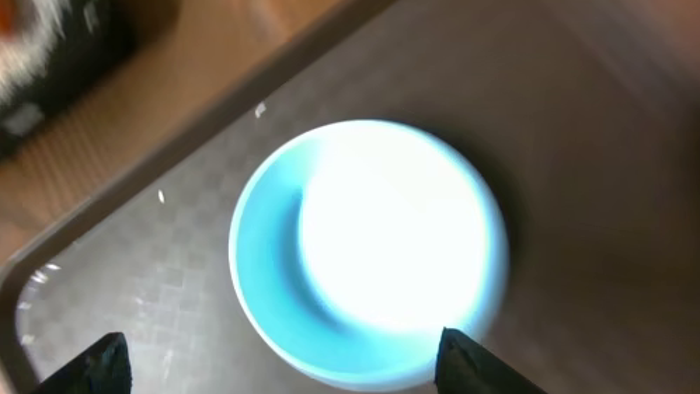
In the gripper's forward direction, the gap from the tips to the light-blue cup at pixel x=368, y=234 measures 0.148m.
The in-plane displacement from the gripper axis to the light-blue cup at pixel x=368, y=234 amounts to 0.043m to the right and 0.049m down.
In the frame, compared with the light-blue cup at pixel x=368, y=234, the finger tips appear lower.
